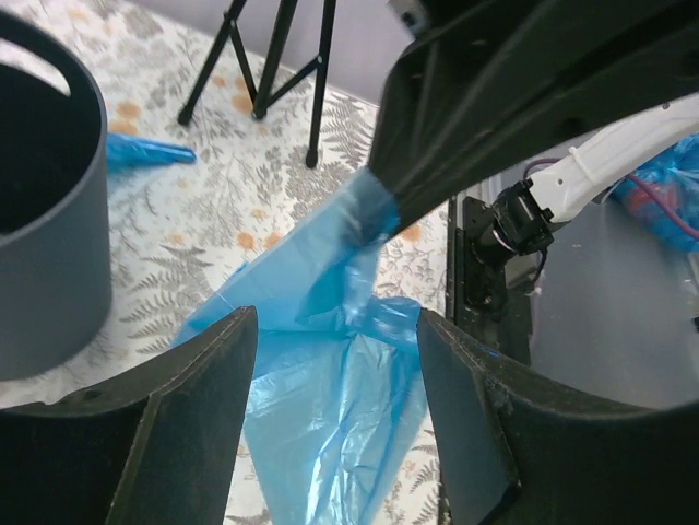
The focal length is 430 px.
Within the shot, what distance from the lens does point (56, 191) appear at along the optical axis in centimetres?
37.8

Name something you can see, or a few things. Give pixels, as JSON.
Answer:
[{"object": "spread bag", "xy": [328, 372]}]

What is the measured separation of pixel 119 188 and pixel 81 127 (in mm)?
215

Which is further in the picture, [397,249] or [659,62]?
[397,249]

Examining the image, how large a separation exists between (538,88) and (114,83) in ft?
1.96

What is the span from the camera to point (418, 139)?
0.15 metres

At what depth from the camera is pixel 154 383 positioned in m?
0.08

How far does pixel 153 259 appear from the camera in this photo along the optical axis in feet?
1.56

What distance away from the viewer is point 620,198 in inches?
33.36

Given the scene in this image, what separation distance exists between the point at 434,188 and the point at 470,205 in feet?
1.89

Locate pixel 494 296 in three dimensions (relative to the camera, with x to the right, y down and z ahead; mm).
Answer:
(222, 44, 619)

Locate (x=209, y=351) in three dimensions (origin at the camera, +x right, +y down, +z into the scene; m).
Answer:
(-0.031, 0.020, 0.100)

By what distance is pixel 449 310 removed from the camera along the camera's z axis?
0.59m

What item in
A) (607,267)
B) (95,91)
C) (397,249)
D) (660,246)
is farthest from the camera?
(660,246)

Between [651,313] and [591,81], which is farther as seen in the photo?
[651,313]

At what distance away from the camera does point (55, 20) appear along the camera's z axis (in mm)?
579

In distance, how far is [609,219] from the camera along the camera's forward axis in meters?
0.83

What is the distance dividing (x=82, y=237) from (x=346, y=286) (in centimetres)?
19.1
